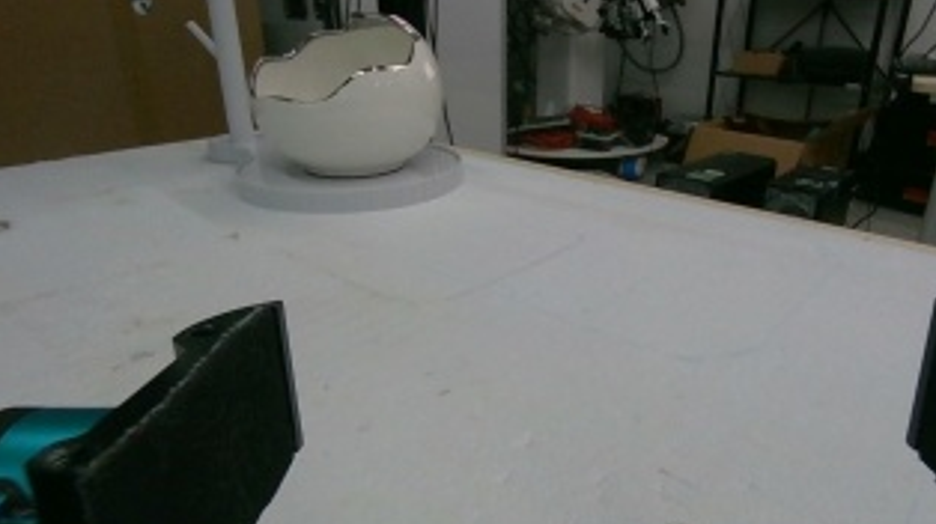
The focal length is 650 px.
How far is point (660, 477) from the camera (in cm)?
19.3
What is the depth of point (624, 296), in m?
0.308
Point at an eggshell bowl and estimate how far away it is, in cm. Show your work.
Position in the image: (347, 96)
Edges: (254, 95), (439, 95)
Apparent span = 439 - 254 = 185 px
Actual span ≈ 12.0 cm
Distance from the camera = focal length × actual span / apparent span = 650 × 12.0 / 185 = 42.2 cm
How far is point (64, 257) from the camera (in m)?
0.353
